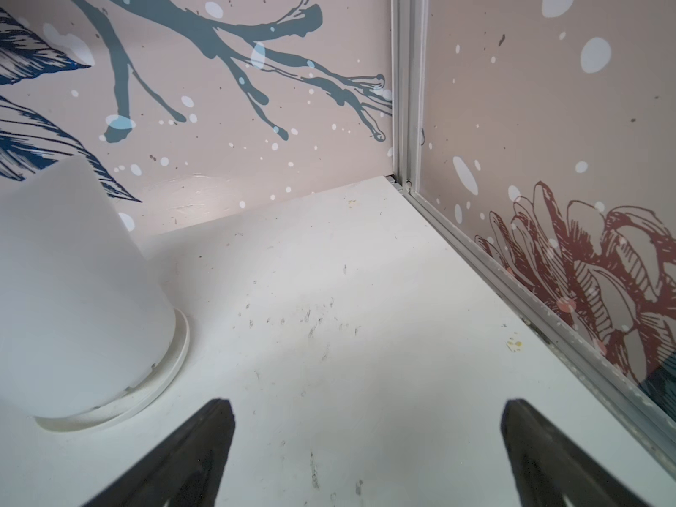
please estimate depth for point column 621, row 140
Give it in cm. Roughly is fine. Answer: Roughly 21 cm
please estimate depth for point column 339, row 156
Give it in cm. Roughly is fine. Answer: Roughly 52 cm
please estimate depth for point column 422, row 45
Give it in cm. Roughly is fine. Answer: Roughly 41 cm
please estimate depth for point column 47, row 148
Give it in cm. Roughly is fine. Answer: Roughly 40 cm
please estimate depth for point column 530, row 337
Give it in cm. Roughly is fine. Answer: Roughly 25 cm
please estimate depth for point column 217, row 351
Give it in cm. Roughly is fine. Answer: Roughly 29 cm
